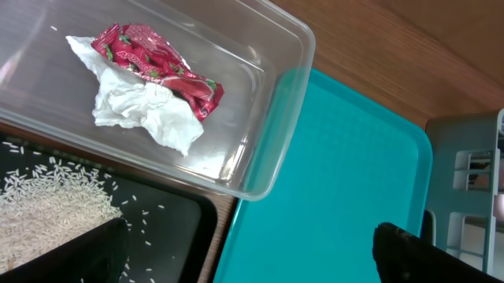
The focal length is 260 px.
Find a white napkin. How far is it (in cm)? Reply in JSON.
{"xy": [135, 103], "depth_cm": 25.5}
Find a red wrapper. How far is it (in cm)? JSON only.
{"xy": [128, 44], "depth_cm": 25.2}
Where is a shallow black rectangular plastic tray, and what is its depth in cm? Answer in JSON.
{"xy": [179, 229], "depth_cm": 29.2}
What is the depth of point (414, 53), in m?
0.475
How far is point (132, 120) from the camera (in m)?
0.261
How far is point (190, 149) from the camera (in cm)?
30.5
